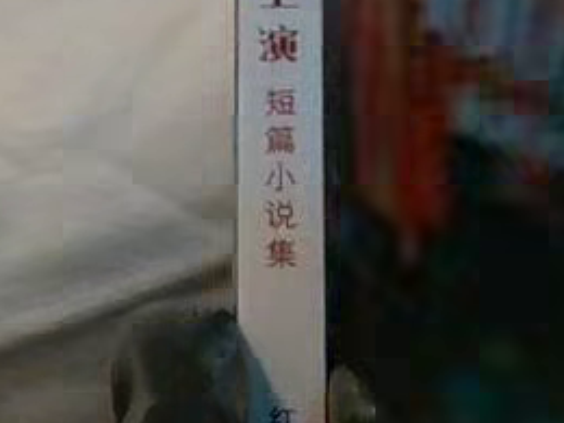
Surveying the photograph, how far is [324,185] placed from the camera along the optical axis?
0.10 m

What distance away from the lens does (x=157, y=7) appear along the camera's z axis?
41.2cm

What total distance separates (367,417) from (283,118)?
0.04 metres

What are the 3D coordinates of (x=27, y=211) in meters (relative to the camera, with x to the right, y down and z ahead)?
(-0.115, 0.000, 0.394)

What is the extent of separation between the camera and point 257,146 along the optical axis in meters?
0.10

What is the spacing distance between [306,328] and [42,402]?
37.2 cm

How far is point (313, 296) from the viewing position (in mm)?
95

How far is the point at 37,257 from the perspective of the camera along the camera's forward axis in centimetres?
39.4

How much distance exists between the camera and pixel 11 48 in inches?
16.95

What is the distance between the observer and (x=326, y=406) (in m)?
0.09

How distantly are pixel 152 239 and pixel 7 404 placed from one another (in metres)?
0.13

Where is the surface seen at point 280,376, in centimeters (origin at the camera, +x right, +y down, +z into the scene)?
(0.0, 1.8, 9.3)

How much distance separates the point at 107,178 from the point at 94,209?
1.5 cm

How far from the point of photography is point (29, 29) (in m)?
0.43

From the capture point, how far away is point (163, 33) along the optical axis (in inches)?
15.85

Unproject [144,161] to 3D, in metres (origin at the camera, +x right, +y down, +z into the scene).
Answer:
(-0.060, -0.021, 0.385)
